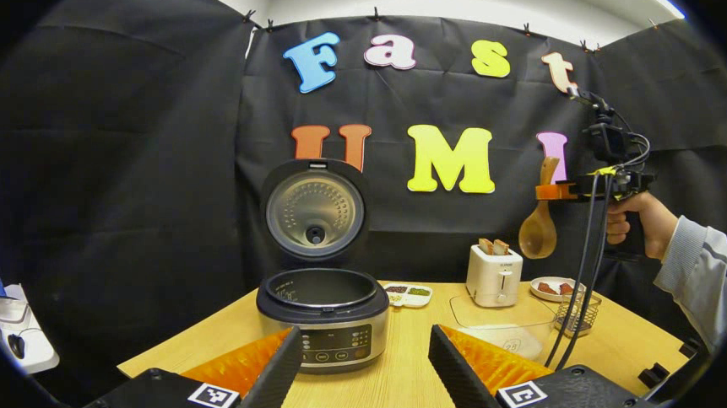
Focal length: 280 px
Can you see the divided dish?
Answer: Yes
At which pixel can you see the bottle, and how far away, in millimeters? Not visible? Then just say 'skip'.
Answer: skip
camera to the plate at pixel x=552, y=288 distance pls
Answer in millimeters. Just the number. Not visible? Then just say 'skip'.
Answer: 650
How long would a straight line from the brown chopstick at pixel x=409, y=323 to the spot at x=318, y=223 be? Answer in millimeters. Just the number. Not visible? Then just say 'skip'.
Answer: skip
